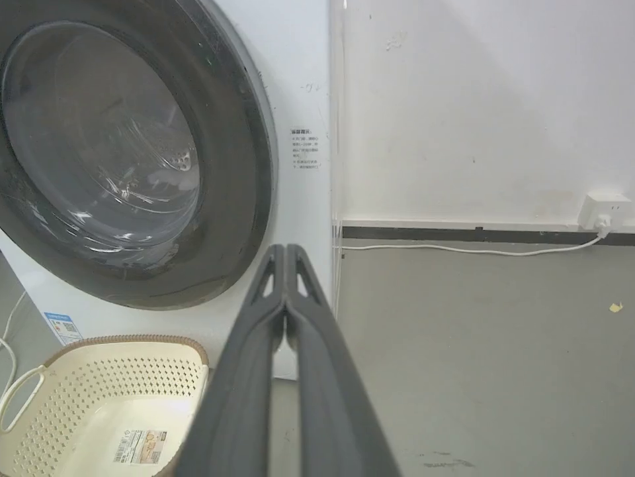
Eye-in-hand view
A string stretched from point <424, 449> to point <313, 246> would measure 395 millimetres.
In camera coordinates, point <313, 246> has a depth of 439 millimetres.
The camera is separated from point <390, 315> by 795 millimetres.
